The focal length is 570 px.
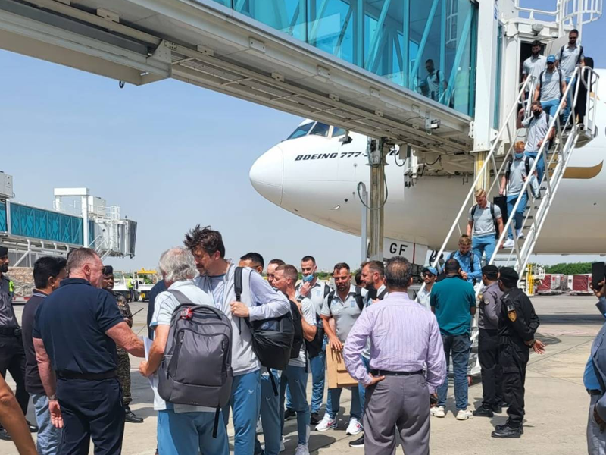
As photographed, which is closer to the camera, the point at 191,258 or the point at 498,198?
the point at 191,258

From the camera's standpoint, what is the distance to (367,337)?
3.75 meters

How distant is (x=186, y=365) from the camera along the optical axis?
2.98 m

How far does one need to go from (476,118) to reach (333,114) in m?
2.80

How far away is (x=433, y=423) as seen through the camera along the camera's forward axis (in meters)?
6.00

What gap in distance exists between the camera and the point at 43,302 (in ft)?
12.0

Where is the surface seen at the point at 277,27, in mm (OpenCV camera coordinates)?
(-304, -2391, 6852)

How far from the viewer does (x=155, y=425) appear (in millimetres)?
6078

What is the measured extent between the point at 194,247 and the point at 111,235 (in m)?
45.4

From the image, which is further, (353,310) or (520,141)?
(520,141)

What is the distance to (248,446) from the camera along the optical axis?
3801mm

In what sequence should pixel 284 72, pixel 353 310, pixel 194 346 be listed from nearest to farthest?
pixel 194 346 < pixel 353 310 < pixel 284 72

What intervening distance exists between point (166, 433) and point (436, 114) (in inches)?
298

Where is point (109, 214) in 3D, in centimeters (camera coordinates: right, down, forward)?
(-1581, -108, 4672)

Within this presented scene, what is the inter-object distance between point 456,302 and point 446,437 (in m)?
1.47

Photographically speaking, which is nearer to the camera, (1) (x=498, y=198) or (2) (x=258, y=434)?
(2) (x=258, y=434)

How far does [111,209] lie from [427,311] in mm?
45680

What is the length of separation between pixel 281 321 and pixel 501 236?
5.36 metres

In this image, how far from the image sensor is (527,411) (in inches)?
254

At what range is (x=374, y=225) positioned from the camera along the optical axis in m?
11.3

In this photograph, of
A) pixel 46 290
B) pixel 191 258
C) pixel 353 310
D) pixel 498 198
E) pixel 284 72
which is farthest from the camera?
pixel 498 198

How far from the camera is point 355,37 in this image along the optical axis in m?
8.12

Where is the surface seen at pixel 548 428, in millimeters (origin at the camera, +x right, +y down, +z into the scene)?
(2483, 2024, 5777)
